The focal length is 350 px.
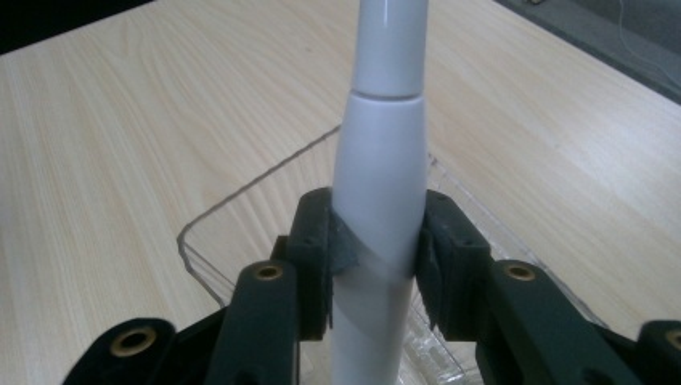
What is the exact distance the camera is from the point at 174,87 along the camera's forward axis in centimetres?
32.5

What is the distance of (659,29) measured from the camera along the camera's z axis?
4.735ft

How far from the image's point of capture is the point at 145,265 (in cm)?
23.1

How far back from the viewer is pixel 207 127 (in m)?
0.30

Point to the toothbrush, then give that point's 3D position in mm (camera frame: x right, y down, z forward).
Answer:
(383, 169), at (10, -5, 80)

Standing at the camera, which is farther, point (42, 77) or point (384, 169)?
point (42, 77)

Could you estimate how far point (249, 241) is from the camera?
238 mm

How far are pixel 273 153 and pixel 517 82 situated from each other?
227mm

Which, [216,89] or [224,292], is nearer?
[224,292]

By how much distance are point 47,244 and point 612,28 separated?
1.96 metres

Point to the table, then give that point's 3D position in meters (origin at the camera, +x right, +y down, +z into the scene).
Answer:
(121,145), at (-0.182, -0.039, 0.288)

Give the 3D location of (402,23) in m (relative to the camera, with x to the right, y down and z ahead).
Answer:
(0.013, -0.035, 0.071)

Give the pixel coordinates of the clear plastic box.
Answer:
(241,199)

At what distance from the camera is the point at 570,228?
0.776 ft

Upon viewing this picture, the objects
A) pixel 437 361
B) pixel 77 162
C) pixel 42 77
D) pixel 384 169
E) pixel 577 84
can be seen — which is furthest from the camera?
pixel 42 77

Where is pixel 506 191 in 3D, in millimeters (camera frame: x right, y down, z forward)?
(122, 0, 254)

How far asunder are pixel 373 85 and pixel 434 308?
5.2 cm

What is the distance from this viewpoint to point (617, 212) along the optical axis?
0.796 feet

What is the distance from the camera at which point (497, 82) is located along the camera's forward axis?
0.32 meters

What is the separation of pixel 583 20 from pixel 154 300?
1917 millimetres
